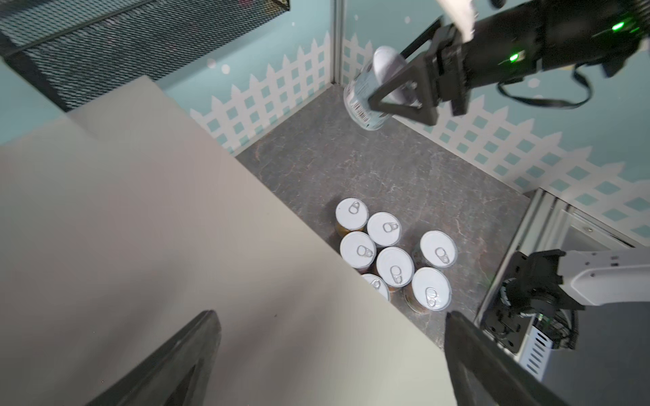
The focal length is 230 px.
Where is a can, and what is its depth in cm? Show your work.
Pixel: (427, 293)
Edges: (404, 295), (450, 285)
Apparent span = √((450 − 404)² + (295 − 285)²) = 47 px
Real span ≈ 9.0 cm
Distance = focal length × real span ÷ apparent span = 230 × 9.0 ÷ 47 = 44.0 cm
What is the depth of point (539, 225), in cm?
56.6
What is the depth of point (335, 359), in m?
0.14
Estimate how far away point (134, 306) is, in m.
0.16
